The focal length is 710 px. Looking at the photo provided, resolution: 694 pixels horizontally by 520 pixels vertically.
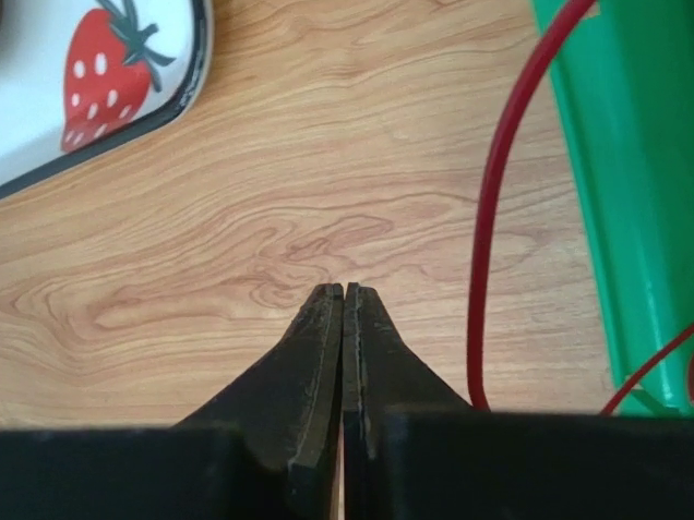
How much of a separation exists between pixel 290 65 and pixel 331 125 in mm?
26

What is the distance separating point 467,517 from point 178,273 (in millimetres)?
304

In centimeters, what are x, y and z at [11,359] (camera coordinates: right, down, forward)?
(-21.6, 6.3, 45.4)

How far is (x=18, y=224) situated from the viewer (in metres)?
0.396

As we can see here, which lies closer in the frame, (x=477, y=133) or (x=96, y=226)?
(x=477, y=133)

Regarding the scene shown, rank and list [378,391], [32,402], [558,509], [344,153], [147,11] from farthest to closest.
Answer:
[32,402]
[147,11]
[344,153]
[378,391]
[558,509]

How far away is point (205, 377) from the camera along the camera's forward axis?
33.7cm

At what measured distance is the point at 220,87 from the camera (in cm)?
27.1

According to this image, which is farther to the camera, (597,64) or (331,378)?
(597,64)

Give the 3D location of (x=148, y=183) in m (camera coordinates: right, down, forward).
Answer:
(-0.090, -0.035, 0.316)

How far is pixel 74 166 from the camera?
31.6cm

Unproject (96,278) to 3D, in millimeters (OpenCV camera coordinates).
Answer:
(-130, 9, 365)

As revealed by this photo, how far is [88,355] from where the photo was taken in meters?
0.395

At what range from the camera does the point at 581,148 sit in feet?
0.513

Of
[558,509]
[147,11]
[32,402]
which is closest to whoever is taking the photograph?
[558,509]

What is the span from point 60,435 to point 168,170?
28.3cm

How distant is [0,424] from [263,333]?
29.7cm

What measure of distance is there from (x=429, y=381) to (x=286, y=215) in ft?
0.613

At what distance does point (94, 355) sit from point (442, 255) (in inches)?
9.34

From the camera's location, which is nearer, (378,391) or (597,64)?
(378,391)

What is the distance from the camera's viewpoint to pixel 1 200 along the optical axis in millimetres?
401

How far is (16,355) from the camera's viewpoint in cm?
44.8

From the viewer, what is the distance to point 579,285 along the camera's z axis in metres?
0.212
